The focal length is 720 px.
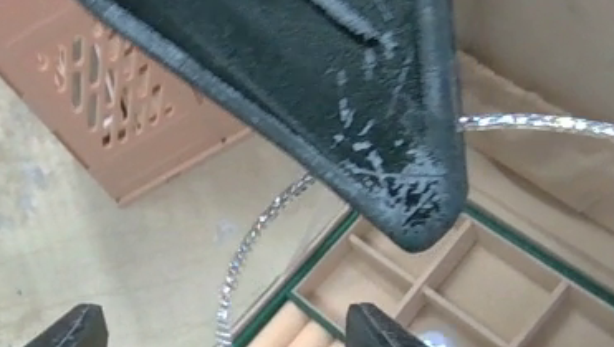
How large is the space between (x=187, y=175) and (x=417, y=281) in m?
0.189

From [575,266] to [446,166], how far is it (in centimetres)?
23.4

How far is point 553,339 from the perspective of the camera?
33.1 cm

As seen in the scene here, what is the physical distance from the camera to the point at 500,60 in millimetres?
325

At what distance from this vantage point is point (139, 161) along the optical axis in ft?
1.471

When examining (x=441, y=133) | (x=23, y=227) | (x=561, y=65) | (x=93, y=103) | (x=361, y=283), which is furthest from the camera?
(x=23, y=227)

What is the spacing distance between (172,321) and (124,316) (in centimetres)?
3.3

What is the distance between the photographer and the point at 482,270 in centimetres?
35.5

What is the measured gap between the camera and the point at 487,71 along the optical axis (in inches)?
13.03

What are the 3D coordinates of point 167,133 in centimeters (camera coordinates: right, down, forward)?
(-8.7, -2.5, 44.2)

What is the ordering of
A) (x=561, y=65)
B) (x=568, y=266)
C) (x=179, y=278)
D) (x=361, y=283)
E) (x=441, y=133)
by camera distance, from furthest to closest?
(x=179, y=278)
(x=361, y=283)
(x=568, y=266)
(x=561, y=65)
(x=441, y=133)

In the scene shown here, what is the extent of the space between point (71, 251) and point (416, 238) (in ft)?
1.250

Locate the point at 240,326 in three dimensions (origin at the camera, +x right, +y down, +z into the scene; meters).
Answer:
(-0.033, 0.076, 0.348)

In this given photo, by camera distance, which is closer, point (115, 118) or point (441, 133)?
point (441, 133)

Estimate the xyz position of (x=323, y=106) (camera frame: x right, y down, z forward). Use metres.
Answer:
(0.002, -0.011, 0.123)

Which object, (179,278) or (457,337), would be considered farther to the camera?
(179,278)

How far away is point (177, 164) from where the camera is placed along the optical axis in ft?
1.529

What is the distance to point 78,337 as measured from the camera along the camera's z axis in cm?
11.5

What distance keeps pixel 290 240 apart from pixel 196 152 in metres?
0.092

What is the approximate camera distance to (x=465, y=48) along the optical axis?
0.336 meters

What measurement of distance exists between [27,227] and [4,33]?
18.3 cm

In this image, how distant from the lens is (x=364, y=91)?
121 mm

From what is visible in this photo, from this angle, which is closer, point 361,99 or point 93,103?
point 361,99
